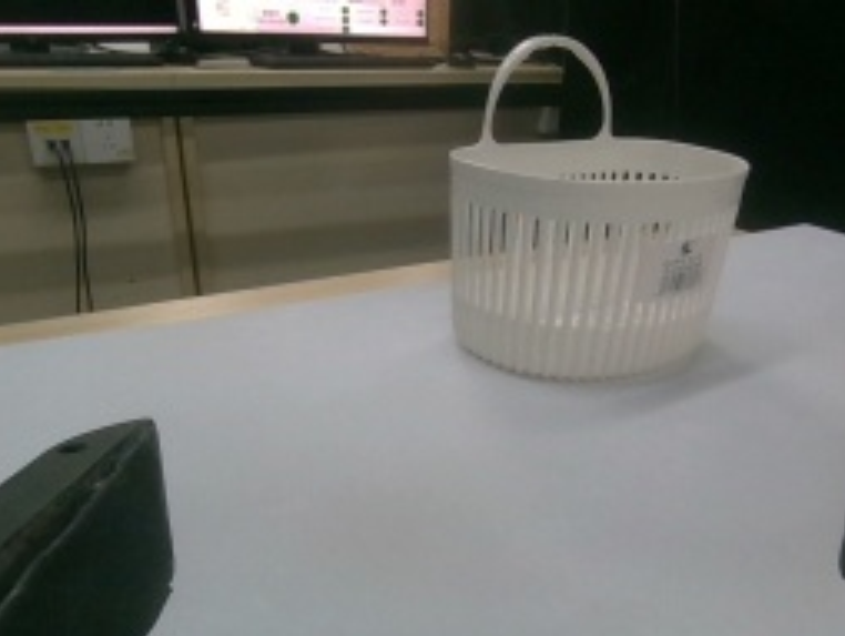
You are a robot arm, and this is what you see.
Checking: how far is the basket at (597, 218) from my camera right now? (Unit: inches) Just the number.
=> 12.6
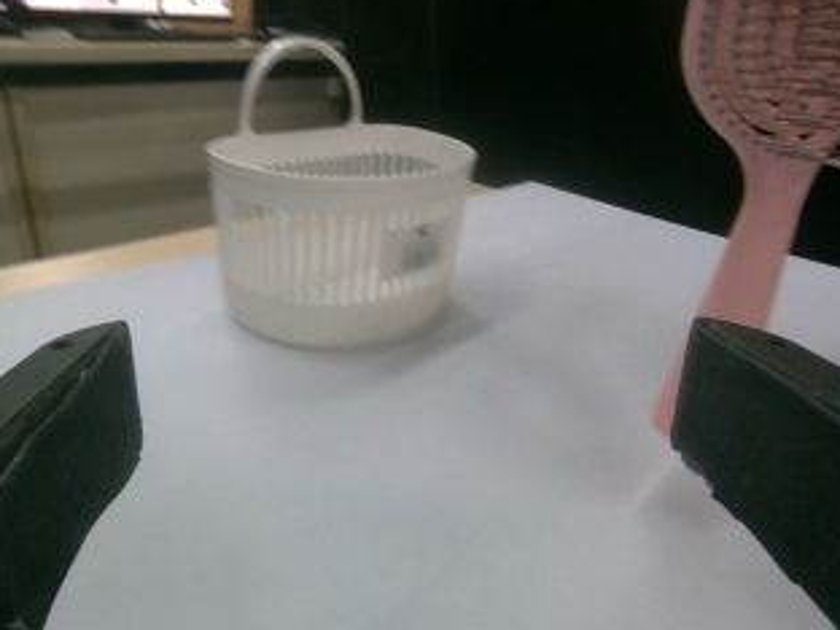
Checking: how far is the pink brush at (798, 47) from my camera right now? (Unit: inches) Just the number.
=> 6.9
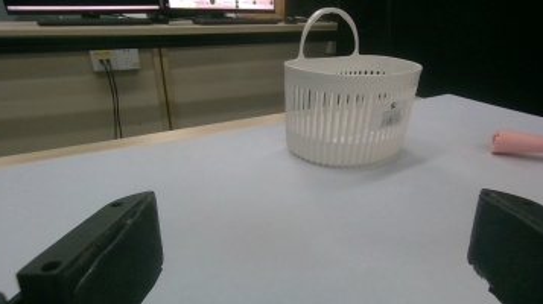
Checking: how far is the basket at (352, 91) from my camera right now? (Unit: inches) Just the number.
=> 12.4
